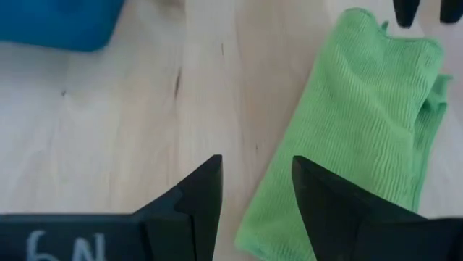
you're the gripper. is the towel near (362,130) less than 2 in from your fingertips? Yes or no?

No

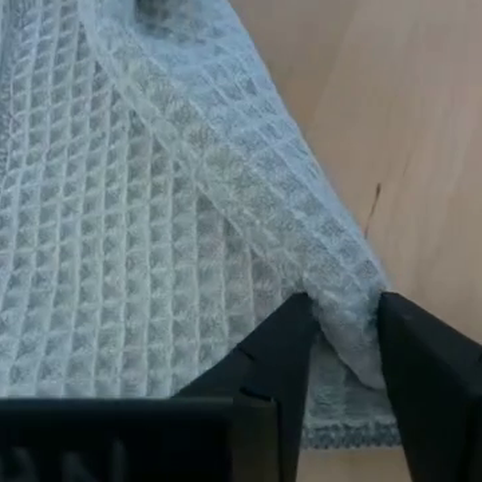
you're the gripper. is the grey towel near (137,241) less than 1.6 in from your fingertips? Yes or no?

No

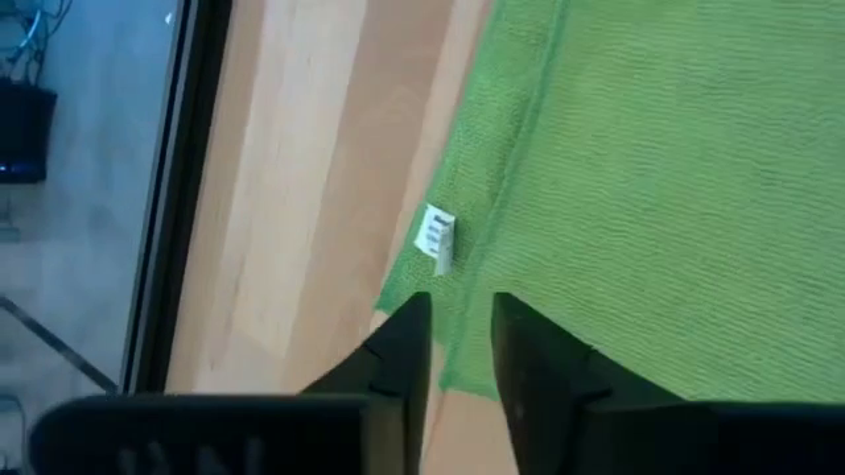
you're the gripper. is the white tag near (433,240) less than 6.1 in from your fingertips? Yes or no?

Yes

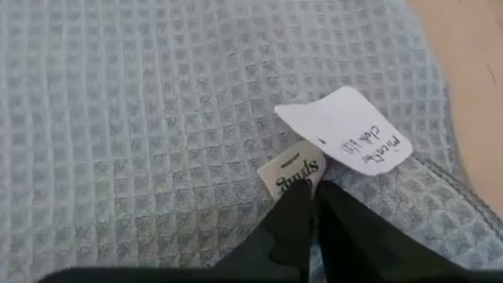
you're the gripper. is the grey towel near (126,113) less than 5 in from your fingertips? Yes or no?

Yes

